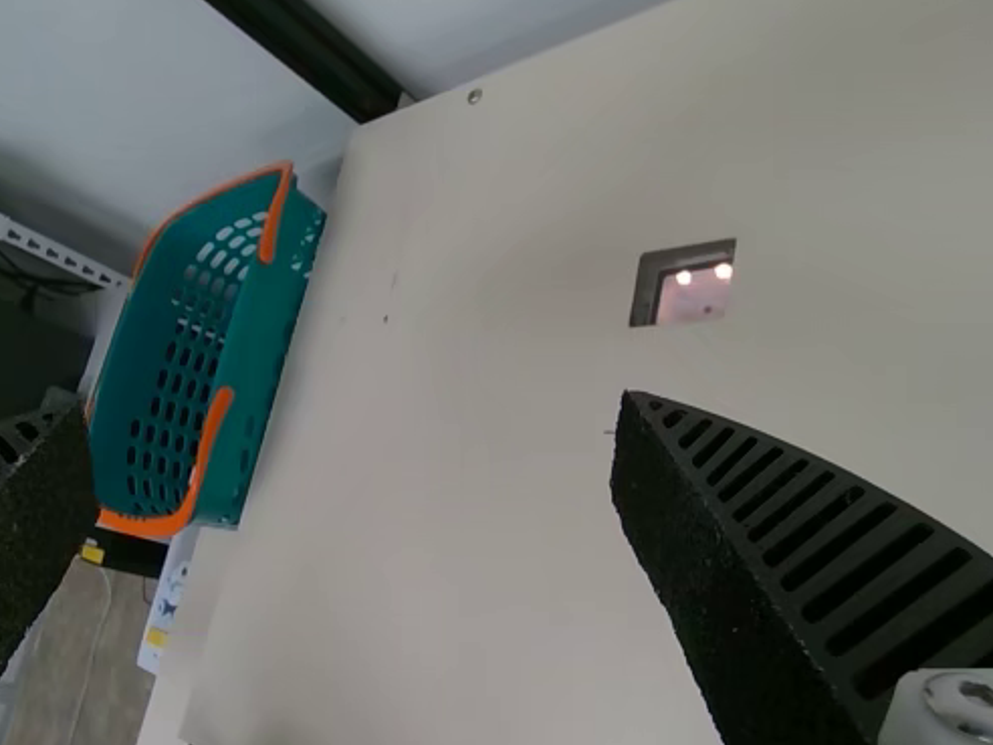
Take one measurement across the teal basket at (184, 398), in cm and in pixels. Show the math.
Physical size ≈ 39.5 cm
Edges: (144, 536), (247, 177)
Size in pixels = √((247 - 144)² + (536 - 177)²) = 373 px
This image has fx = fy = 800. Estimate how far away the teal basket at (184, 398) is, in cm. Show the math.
Depth = focal length · physical size / size in pixels = 800 · 39.5 / 373 = 84.7 cm
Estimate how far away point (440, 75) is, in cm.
77.4
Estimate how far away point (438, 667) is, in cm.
51.3
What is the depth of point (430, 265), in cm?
64.9
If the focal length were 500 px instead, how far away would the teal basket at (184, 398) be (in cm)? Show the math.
Depth = focal length · physical size / size in pixels = 500 · 39.5 / 373 = 52.9 cm
